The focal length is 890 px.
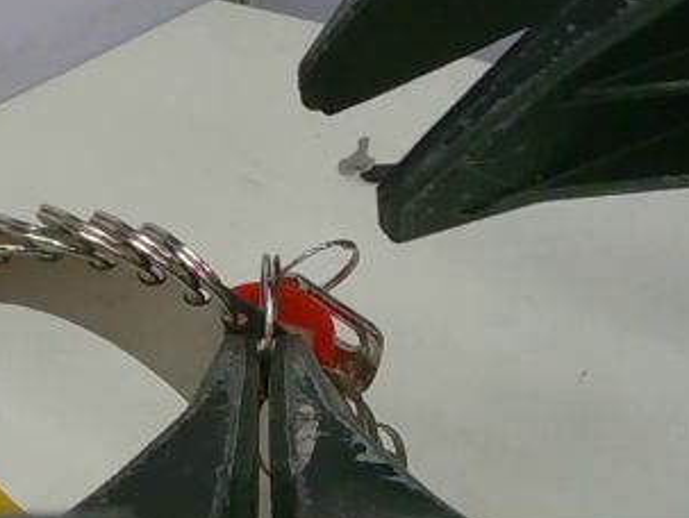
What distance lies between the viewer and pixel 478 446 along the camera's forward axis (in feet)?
1.362

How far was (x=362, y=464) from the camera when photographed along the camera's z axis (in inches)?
3.59

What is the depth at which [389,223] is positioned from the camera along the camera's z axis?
5.91 inches

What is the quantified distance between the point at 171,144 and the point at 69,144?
7.5cm

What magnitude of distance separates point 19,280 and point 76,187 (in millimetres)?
477

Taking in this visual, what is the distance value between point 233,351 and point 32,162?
527mm

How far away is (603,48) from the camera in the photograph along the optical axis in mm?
131

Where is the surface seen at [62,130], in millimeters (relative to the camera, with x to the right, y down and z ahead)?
(-211, -96, 649)

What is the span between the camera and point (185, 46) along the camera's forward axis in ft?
2.539

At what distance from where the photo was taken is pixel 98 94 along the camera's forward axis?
0.700 meters

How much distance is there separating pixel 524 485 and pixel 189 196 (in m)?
0.292

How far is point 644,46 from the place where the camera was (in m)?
0.136

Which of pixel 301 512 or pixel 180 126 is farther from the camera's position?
pixel 180 126

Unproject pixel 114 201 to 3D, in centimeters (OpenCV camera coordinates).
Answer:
(-15.1, -3.8, 57.4)

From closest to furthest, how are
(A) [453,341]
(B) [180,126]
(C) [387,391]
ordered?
(C) [387,391]
(A) [453,341]
(B) [180,126]

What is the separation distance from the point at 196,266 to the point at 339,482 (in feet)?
0.196

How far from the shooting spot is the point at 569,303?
0.499 meters

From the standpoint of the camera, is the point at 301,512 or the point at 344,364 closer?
the point at 301,512

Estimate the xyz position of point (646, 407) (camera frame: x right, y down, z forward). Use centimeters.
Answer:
(14.4, 7.1, 43.7)

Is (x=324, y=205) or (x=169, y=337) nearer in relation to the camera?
(x=169, y=337)

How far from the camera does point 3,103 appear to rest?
68.3cm

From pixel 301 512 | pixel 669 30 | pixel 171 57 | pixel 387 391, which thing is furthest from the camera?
pixel 171 57

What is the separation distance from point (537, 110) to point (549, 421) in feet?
1.032
